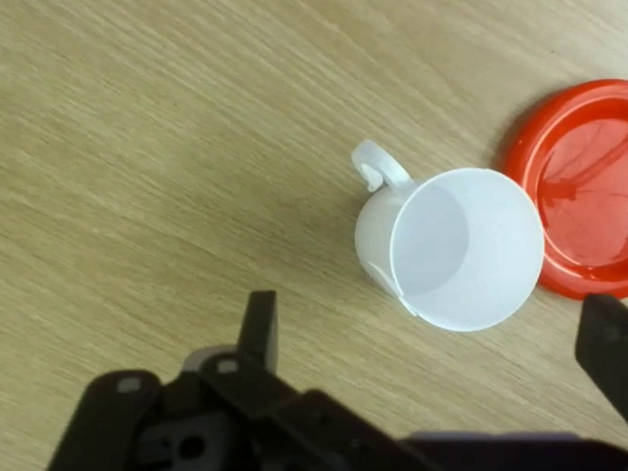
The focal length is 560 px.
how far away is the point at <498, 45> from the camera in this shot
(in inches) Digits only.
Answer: 12.7
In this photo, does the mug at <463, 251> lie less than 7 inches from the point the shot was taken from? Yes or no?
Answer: No.
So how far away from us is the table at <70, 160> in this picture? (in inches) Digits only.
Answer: 11.5
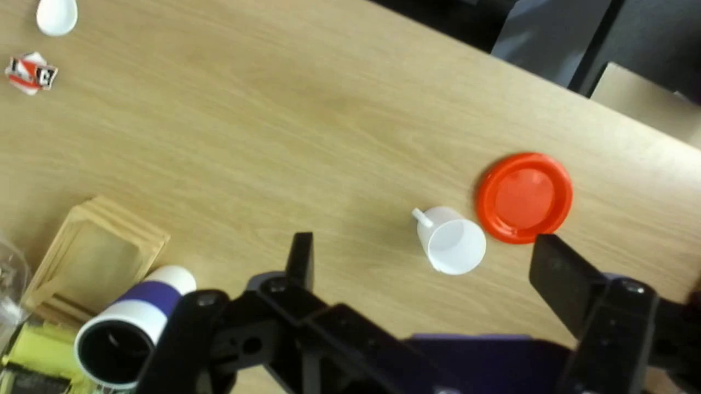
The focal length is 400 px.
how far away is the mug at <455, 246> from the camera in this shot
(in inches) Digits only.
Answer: 19.9
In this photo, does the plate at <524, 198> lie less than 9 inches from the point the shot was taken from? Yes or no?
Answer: No.
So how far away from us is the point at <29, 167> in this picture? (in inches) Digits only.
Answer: 21.4
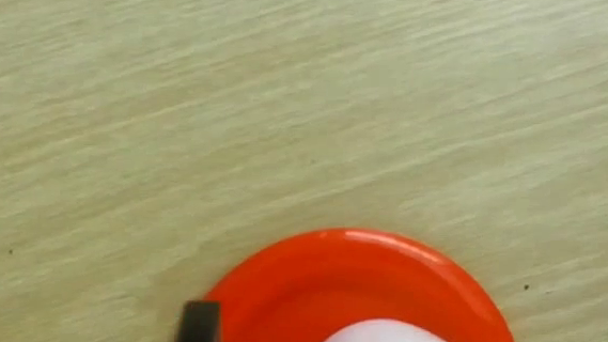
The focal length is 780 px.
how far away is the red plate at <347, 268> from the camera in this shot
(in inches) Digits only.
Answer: 11.2
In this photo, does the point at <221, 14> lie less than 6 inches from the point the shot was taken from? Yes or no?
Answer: No.
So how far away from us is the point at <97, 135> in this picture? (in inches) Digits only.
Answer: 11.1
